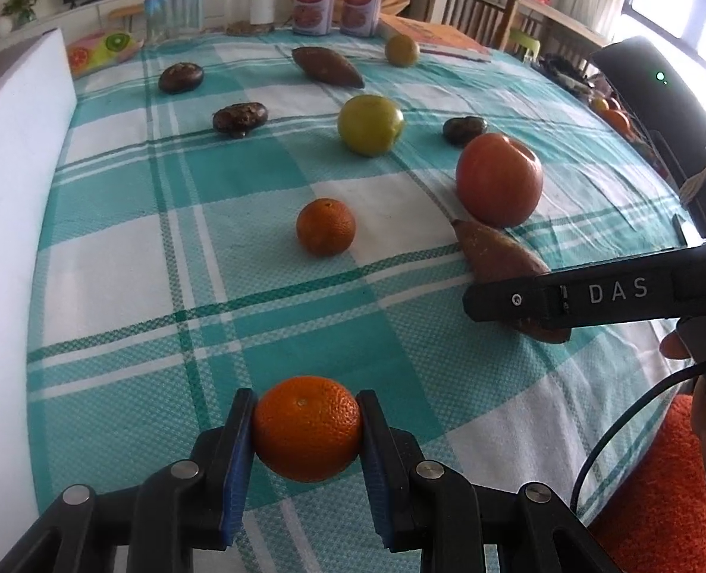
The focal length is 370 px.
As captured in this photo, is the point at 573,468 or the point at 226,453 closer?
the point at 226,453

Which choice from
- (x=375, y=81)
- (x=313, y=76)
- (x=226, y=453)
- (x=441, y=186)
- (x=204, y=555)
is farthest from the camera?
(x=375, y=81)

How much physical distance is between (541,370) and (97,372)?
0.229 meters

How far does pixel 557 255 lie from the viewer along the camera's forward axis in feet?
0.821

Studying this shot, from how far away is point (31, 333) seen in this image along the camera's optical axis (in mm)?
137

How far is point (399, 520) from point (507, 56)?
0.941m

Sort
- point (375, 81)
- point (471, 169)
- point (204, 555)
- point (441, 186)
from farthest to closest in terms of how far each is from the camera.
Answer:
point (375, 81) → point (441, 186) → point (471, 169) → point (204, 555)

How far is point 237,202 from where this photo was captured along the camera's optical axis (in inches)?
8.60

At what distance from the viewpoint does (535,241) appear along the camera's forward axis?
0.252 meters

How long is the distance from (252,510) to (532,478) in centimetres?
13.0

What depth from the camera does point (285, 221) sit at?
0.706 feet

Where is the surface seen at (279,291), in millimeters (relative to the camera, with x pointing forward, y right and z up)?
(185, -37, -2)

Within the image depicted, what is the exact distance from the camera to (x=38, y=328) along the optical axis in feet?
0.458

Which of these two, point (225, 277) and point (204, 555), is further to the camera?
point (225, 277)

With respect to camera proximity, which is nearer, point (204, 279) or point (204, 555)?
point (204, 555)

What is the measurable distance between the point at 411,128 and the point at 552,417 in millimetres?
272

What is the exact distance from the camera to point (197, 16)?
389mm

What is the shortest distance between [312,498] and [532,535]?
0.096 m

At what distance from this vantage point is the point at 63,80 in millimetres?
234

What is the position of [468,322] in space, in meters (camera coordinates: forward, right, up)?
(0.194, 0.064, -0.019)

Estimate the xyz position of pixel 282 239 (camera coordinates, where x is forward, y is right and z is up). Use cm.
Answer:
(20.6, -4.0, 2.7)

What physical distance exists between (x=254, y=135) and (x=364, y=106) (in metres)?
0.091

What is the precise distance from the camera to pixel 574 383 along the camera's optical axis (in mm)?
182
